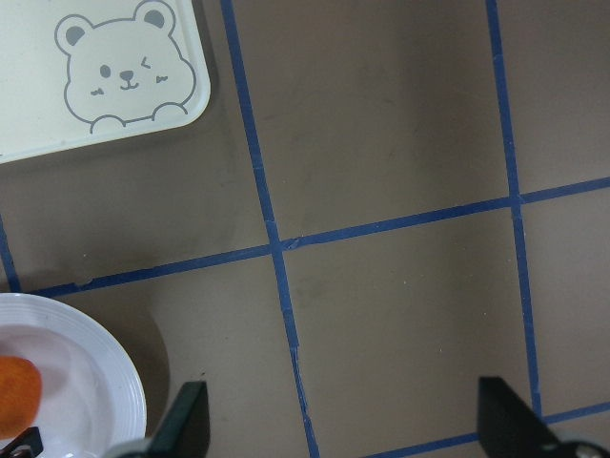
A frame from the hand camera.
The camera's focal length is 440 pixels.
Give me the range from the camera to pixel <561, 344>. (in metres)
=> 0.458 metres
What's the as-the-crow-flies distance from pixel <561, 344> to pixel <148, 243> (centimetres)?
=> 42.9 centimetres
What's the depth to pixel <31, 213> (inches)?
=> 15.9 inches
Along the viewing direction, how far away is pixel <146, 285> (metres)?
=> 0.421 metres
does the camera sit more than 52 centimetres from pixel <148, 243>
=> No
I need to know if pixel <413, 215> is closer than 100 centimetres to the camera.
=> Yes
